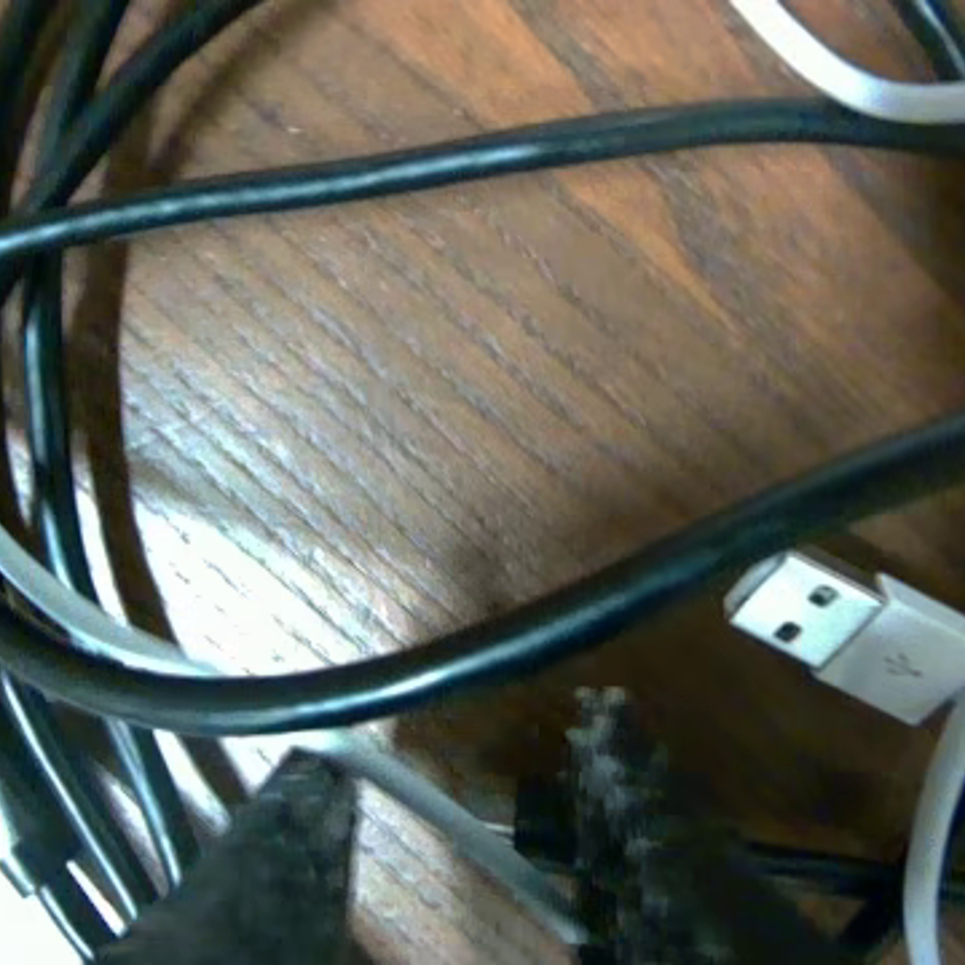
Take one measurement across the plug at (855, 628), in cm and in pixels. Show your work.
True size: about 1.4 cm
Edge pixels: (829, 681), (880, 578)
Size in the image = sqrt((880 - 829)^2 + (681 - 578)^2) = 115 px
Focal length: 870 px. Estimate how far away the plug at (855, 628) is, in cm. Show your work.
Distance from the camera = focal length * true size / size in the image = 870 * 1.4 / 115 = 10.6 cm
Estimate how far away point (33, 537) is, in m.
0.11
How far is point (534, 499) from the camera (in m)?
0.11
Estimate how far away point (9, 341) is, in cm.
11.1
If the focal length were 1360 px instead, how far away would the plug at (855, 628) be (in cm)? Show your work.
Distance from the camera = focal length * true size / size in the image = 1360 * 1.4 / 115 = 16.6 cm
